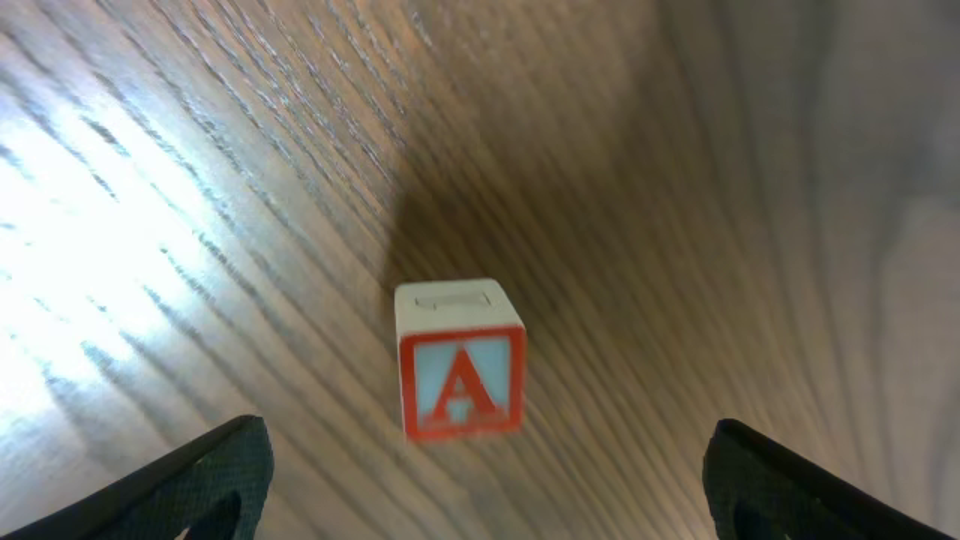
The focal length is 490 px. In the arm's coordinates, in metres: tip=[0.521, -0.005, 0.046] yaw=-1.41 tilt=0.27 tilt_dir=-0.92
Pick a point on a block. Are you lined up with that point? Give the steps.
Block: pixel (461, 332)
Where the gripper would land: (456, 380)
Gap right in the image ≈ 0.001 m
Gap up in the image ≈ 0.013 m
Image right, in the arm's axes = (cos(yaw), sin(yaw)) = (cos(-1.41), sin(-1.41)) = (0.160, -0.987)
Image up, in the arm's axes = (-sin(yaw), cos(yaw)) = (0.987, 0.160)
Move = gap right · image right + gap up · image up = 0.001 · (0.160, -0.987) + 0.013 · (0.987, 0.160) = (0.013, 0.001) m
Goal = tip + move = (0.521, -0.005) + (0.013, 0.001) = (0.534, -0.004) m
Length of the move = √(0.013² + 0.001²) = 0.013 m
Lined up (within 0.02 m)? 0.013 < 0.02, so yes
